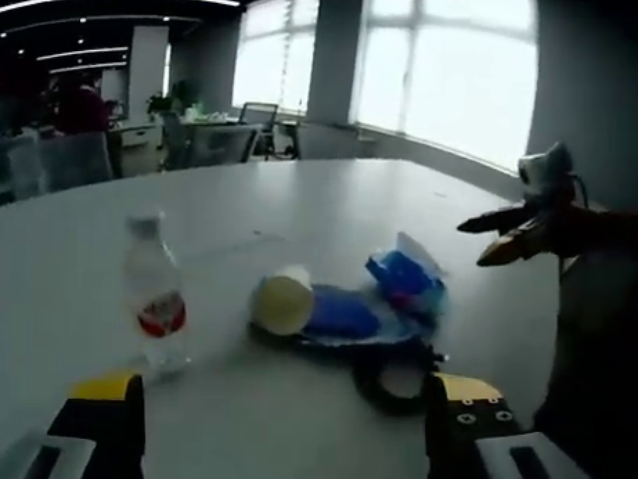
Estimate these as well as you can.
The depth of the spot at pixel column 543, row 249 is 0.272m.
Between the spot at pixel column 255, row 36 and the spot at pixel column 534, row 371, the one more in the foreground is the spot at pixel column 534, row 371.
The estimated distance from the spot at pixel column 534, row 371 to the spot at pixel column 193, row 335 is 0.469m.
The camera sees the spot at pixel column 193, row 335 at a depth of 0.321m.
Of the spot at pixel column 65, row 294 and the spot at pixel column 402, row 422, the lower depth value goes to the spot at pixel column 402, row 422.
